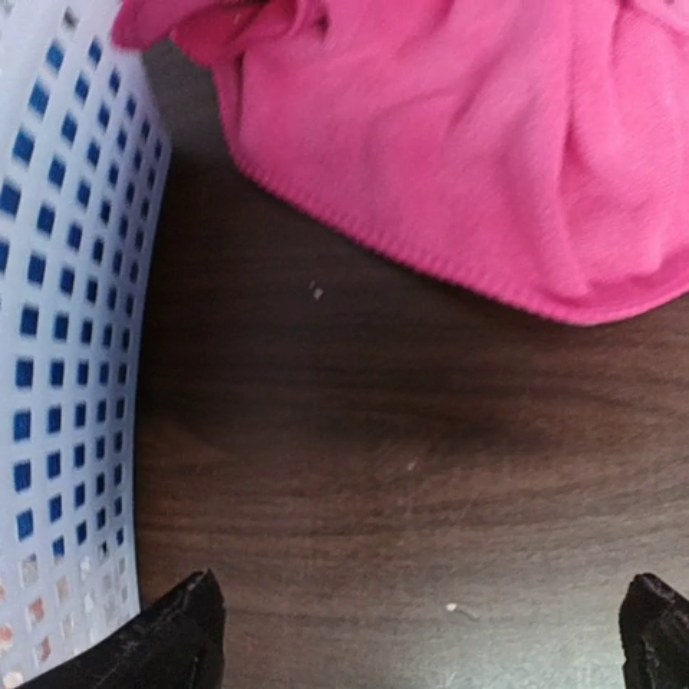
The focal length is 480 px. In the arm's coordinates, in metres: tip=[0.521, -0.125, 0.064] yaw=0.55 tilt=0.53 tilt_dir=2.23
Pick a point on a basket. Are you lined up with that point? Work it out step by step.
Basket: pixel (62, 158)
Going straight down, the gripper lands at: (431, 545)
Offset right in the image ≈ -0.081 m
Offset up in the image ≈ 0.097 m
Image right, in the arm's axes = (cos(yaw), sin(yaw)) = (cos(0.55), sin(0.55)) = (0.853, 0.523)
Image up, in the arm's axes = (-sin(yaw), cos(yaw)) = (-0.523, 0.853)
Move = offset right × image right + offset up × image up = -0.081 × (0.853, 0.523) + 0.097 × (-0.523, 0.853) = (-0.120, 0.040) m
Goal = tip + move = (0.521, -0.125) + (-0.120, 0.040) = (0.401, -0.085) m
Length of the move = √((-0.120)² + 0.040²) = 0.126 m
Lined up (within 0.02 m)? 0.126 ≥ 0.02, so no
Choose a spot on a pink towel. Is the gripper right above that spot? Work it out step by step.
Pink towel: pixel (569, 158)
Going straight down, the gripper lands at: (431, 545)
Offset right in the image ≈ 0.042 m
Offset up in the image ≈ 0.117 m
Image right, in the arm's axes = (cos(yaw), sin(yaw)) = (cos(0.55), sin(0.55)) = (0.853, 0.523)
Image up, in the arm's axes = (-sin(yaw), cos(yaw)) = (-0.523, 0.853)
Move = offset right × image right + offset up × image up = 0.042 × (0.853, 0.523) + 0.117 × (-0.523, 0.853) = (-0.025, 0.122) m
Goal = tip + move = (0.521, -0.125) + (-0.025, 0.122) = (0.496, -0.003) m
Length of the move = √((-0.025)² + 0.122²) = 0.125 m
Lined up (within 0.02 m)? 0.125 ≥ 0.02, so no
